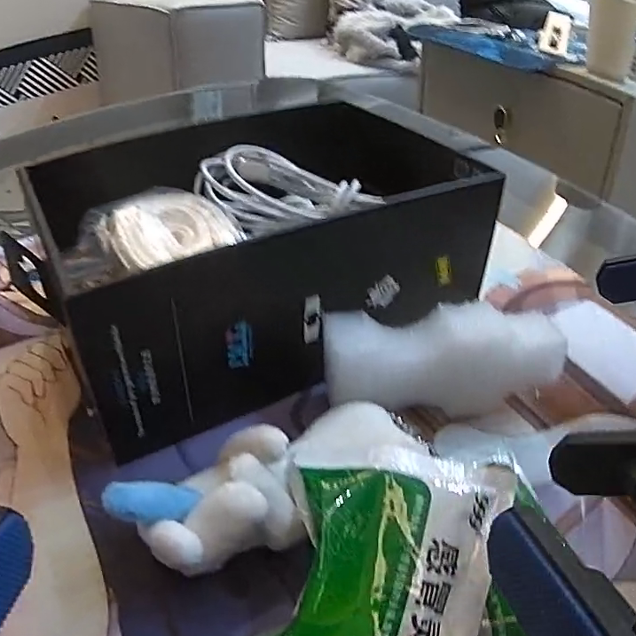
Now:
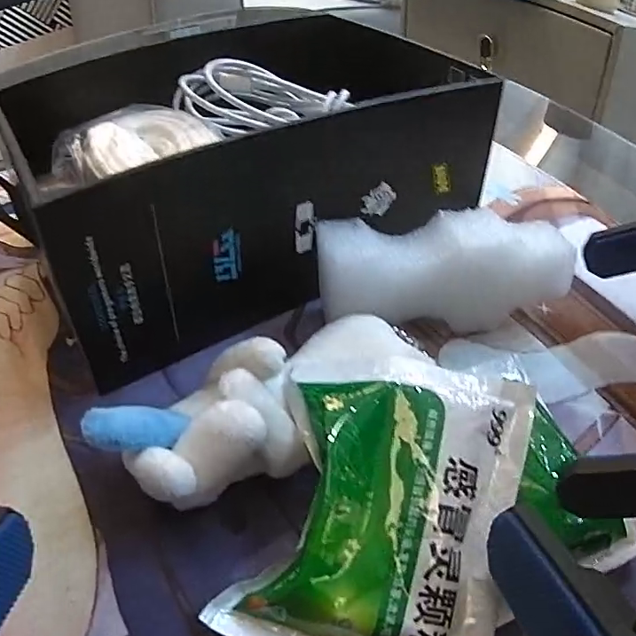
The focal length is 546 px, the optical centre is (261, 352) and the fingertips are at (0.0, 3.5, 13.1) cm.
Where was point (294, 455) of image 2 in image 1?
[293, 531]
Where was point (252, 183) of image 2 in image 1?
[265, 277]
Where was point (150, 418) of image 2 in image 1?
[164, 493]
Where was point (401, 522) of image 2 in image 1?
[386, 595]
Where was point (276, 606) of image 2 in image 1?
out of view
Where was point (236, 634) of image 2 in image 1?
out of view
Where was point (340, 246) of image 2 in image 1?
[344, 338]
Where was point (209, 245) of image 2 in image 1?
[223, 334]
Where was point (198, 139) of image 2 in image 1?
[216, 228]
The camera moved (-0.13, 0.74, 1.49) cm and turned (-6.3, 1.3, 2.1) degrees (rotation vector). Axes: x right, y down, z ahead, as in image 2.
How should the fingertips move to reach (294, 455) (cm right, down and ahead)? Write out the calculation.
Same point in image 1: (293, 531)
Lens distortion: too large to triangulate
Depth ≈ 13.6 cm
Right of the camera = (x - centre x) * depth / focal length = (294 - 261) * 13.6 / 546 = 0.8 cm
Down from the camera = (y - centre y) * depth / focal length = (455 - 352) * 13.6 / 546 = 2.6 cm
Offset = (right, down, depth) - fingertips = (0.8, 2.6, 13.6) - (0.0, 3.5, 13.1) = (0.8, -0.9, 0.5) cm
Between the fingers? maybe
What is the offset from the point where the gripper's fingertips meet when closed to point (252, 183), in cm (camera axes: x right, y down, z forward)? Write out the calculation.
Same point in image 1: (265, 277)
Lens distortion: too large to triangulate
Depth ≈ 15.1 cm
Right of the camera = (x - centre x) * depth / focal length = (252 - 261) * 15.1 / 546 = -0.2 cm
Down from the camera = (y - centre y) * depth / focal length = (183 - 352) * 15.1 / 546 = -4.7 cm
Offset = (right, down, depth) - fingertips = (-0.2, -4.7, 15.1) - (0.0, 3.5, 13.1) = (-0.2, -8.2, 2.0) cm
Between the fingers? no
